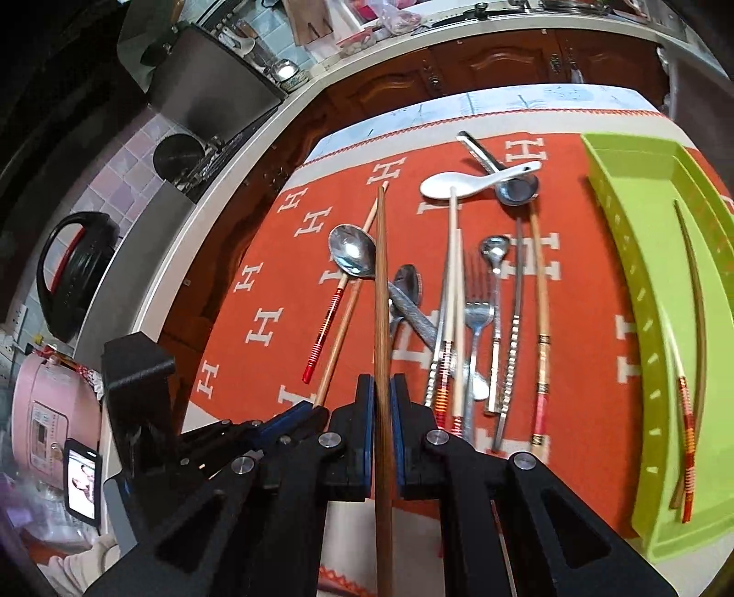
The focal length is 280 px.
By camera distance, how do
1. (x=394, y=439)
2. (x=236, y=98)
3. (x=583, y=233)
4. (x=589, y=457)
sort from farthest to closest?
(x=236, y=98) → (x=583, y=233) → (x=589, y=457) → (x=394, y=439)

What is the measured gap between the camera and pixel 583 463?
4.40 inches

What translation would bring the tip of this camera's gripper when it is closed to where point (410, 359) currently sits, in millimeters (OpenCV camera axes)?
(21, -6, 67)

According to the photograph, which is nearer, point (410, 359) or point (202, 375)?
point (410, 359)

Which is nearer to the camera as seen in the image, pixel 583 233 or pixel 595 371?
pixel 595 371

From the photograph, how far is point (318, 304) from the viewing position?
26.7 centimetres

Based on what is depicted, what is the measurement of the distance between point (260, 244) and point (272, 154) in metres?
0.296

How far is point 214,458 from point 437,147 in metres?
0.384

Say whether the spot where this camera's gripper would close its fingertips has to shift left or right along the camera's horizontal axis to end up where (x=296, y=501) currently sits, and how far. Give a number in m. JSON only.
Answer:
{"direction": "left", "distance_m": 0.021}

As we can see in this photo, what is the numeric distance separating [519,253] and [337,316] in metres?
0.159

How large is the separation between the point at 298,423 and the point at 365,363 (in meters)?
0.068

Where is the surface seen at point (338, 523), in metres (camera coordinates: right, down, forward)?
(-0.029, 0.147, 0.160)

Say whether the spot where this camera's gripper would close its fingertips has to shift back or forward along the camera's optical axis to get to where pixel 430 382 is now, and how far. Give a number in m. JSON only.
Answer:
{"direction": "forward", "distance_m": 0.046}

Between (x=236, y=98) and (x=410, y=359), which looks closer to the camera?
(x=410, y=359)

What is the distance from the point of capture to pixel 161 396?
77mm

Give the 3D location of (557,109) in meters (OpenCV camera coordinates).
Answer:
(0.239, -0.275, 0.245)

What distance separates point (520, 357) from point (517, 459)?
0.356 ft

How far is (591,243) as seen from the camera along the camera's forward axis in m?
0.164

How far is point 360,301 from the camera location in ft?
0.800

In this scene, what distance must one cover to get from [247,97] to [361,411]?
38.27 inches

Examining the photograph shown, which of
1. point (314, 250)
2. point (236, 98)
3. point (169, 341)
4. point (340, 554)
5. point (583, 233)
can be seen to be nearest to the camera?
point (340, 554)

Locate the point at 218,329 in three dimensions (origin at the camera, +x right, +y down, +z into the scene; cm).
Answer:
(-22.3, 2.0, 34.8)

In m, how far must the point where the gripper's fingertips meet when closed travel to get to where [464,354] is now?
0.070

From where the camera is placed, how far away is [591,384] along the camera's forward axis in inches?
5.10

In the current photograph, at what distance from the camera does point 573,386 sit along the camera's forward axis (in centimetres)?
13.5

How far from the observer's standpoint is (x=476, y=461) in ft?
0.219

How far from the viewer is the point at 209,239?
41.6cm
